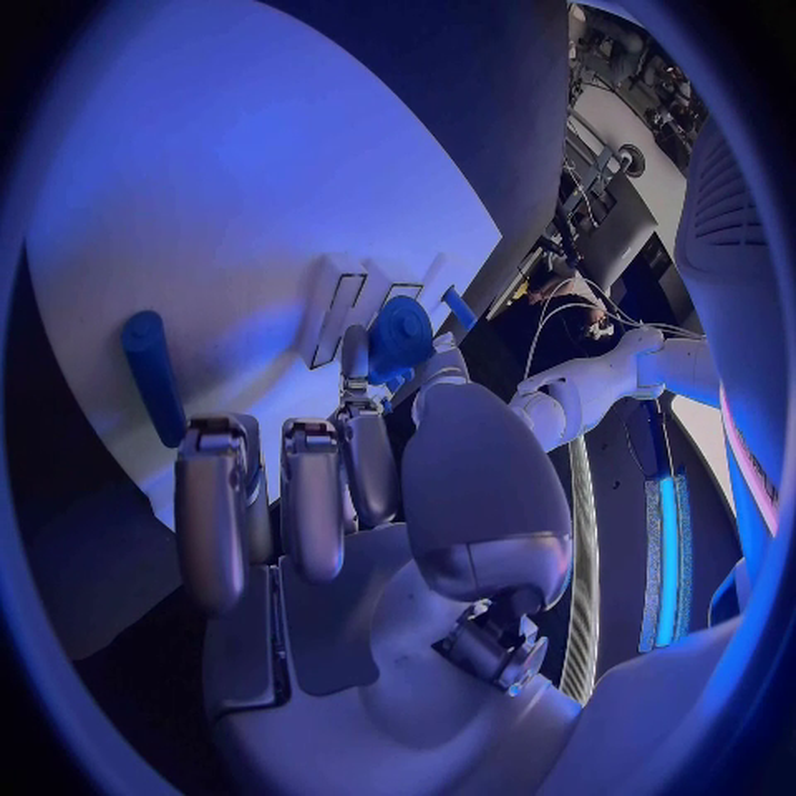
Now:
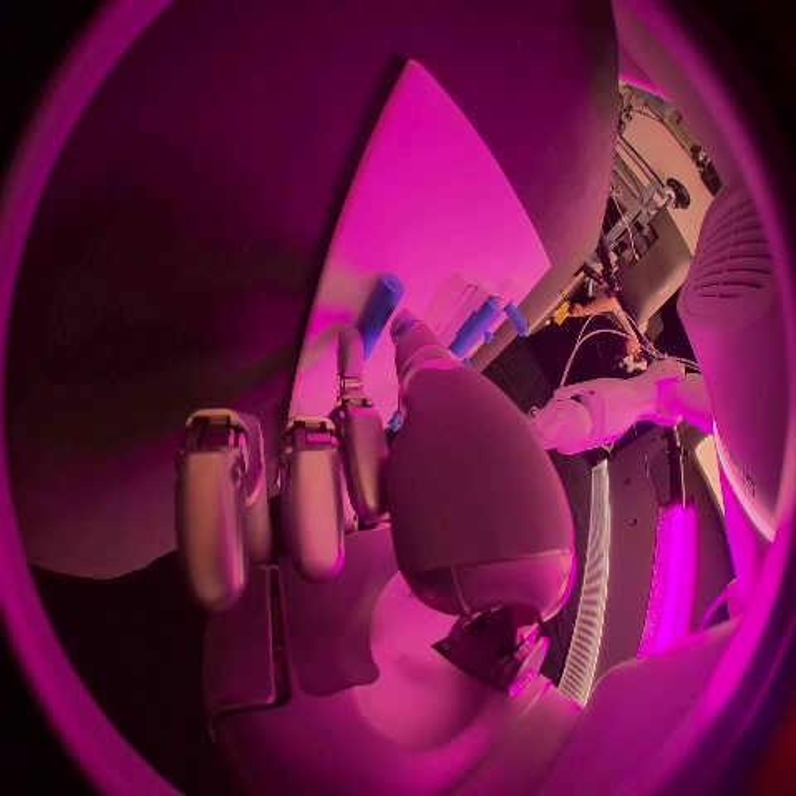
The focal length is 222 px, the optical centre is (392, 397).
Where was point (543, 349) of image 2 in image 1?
[506, 330]
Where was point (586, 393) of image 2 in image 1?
[556, 382]
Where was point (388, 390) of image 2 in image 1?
hidden
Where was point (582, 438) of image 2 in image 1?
[557, 434]
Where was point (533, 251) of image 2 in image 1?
[470, 214]
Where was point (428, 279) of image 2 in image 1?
[262, 287]
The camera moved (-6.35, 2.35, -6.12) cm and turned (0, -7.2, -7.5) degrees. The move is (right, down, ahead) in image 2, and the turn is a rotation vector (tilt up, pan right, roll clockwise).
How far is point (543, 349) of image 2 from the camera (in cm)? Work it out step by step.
Match in image 1: (506, 330)
Lens distortion: too large to triangulate
Depth: about 225.8 cm
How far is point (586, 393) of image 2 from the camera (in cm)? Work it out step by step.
Match in image 1: (556, 382)
Lens distortion: too large to triangulate
Depth: about 34.6 cm
